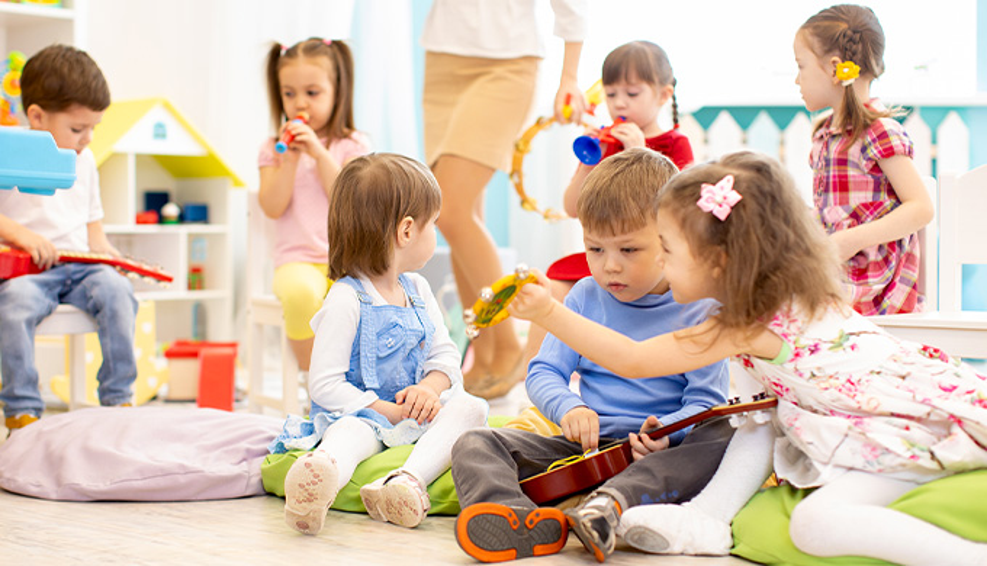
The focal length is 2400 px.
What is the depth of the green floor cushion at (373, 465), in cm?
359.4
